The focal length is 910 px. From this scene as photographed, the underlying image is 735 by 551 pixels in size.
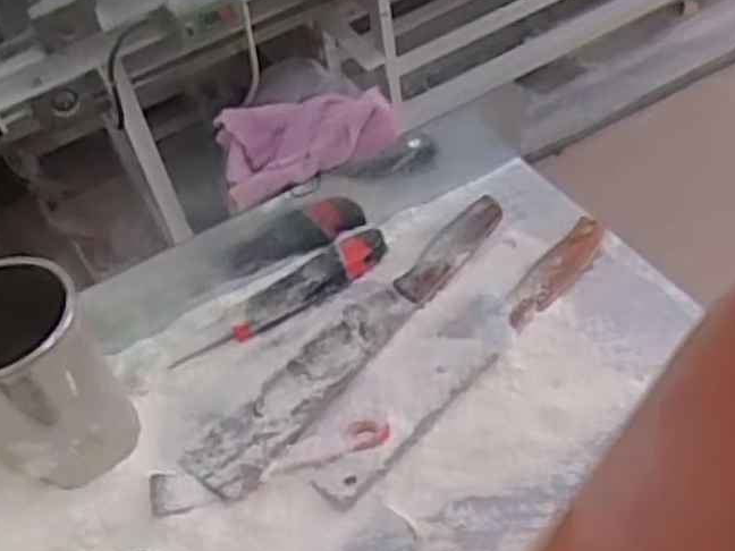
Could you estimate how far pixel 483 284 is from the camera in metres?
0.719

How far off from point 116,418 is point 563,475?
30.7 centimetres

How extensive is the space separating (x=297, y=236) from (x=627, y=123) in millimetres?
1594

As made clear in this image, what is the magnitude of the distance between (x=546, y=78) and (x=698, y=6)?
53.4 centimetres

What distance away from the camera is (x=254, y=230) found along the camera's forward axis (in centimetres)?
75.3

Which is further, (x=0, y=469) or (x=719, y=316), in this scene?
(x=0, y=469)

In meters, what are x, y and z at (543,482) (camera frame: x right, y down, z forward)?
(0.116, 0.136, 0.607)

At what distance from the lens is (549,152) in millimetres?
2153

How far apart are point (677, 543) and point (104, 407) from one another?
1.336ft

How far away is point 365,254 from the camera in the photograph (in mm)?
734

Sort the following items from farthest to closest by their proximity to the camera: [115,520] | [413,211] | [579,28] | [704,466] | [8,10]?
[579,28] → [8,10] → [413,211] → [115,520] → [704,466]

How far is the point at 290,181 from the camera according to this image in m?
0.684

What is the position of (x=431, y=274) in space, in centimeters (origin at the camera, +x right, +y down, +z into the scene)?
(5.0, -0.1, 71.3)

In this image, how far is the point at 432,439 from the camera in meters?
0.629

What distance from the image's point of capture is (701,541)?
0.352 metres

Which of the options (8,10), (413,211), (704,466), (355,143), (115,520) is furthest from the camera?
(8,10)

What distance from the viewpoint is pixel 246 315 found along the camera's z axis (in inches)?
27.95

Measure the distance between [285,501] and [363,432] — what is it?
7.0cm

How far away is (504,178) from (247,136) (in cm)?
24.7

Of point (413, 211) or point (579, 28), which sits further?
point (579, 28)

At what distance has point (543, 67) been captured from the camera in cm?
215.8

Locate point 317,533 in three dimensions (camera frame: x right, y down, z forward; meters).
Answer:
(-0.033, 0.168, 0.595)

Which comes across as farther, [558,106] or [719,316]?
[558,106]
